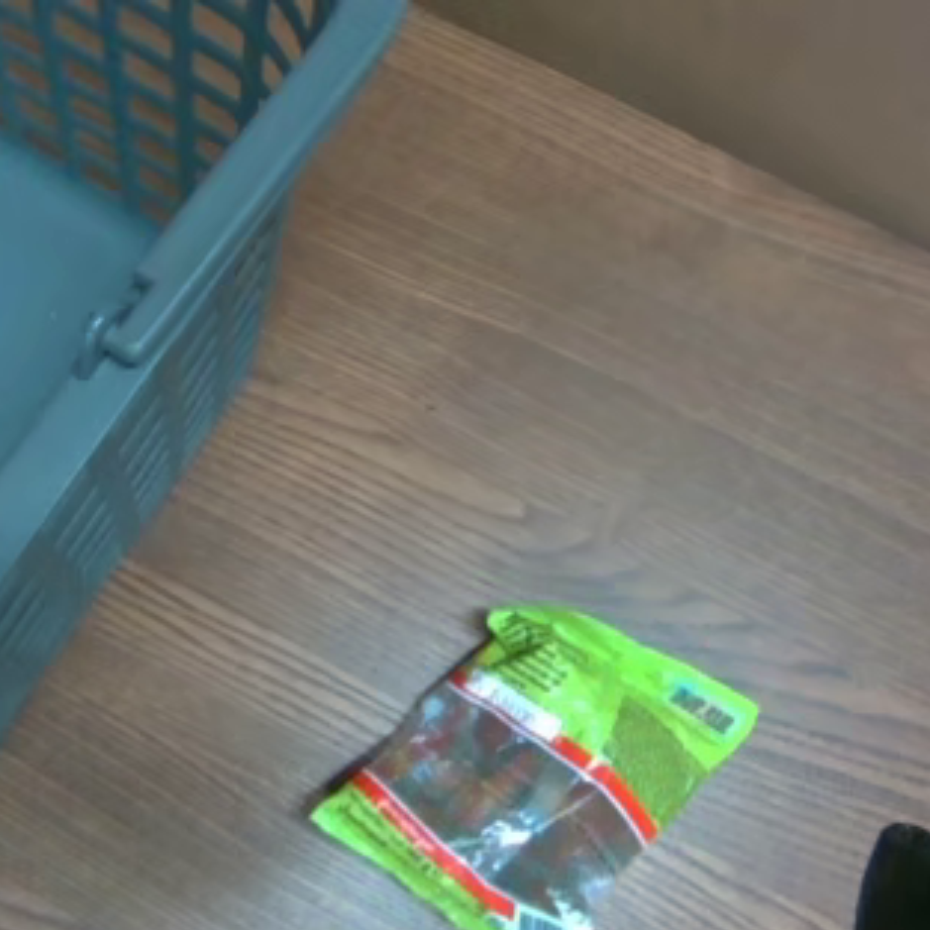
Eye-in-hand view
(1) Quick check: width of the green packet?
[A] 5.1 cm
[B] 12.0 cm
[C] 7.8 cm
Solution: B
